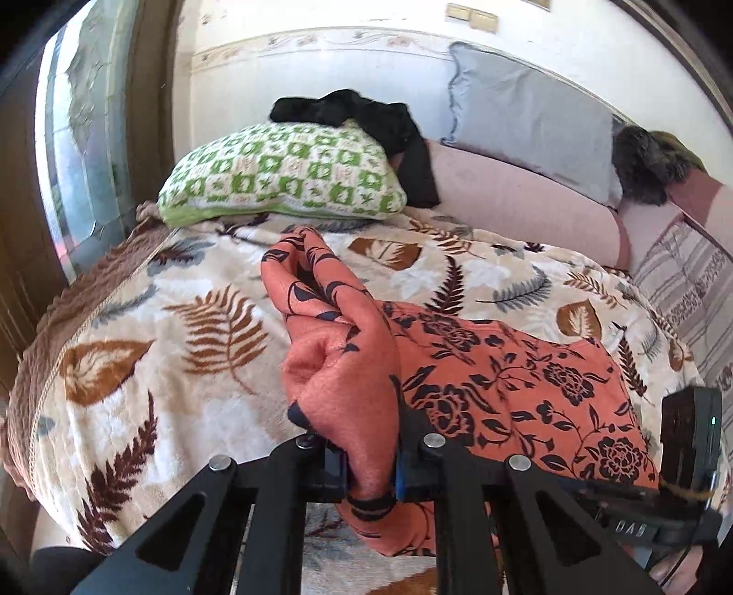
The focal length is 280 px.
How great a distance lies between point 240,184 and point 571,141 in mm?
890

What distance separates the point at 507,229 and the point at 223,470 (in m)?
0.708

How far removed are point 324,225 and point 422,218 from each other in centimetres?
22.2

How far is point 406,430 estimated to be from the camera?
0.085 metres

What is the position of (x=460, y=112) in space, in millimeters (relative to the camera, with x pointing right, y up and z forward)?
(260, 551, 589)

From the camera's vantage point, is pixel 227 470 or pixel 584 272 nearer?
pixel 227 470

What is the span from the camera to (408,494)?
0.065 metres

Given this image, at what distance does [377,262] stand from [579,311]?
40.9 cm

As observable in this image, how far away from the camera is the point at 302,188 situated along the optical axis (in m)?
0.459

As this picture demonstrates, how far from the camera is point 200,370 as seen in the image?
0.243 meters

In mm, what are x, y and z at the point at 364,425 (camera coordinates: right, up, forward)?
(0, -32, 76)

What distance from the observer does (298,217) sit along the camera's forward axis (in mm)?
525

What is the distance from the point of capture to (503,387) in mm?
250

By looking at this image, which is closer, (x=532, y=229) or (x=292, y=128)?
(x=292, y=128)

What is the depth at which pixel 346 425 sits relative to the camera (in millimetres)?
75

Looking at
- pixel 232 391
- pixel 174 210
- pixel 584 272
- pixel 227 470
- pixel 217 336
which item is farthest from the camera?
pixel 584 272

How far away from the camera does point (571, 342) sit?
367 millimetres
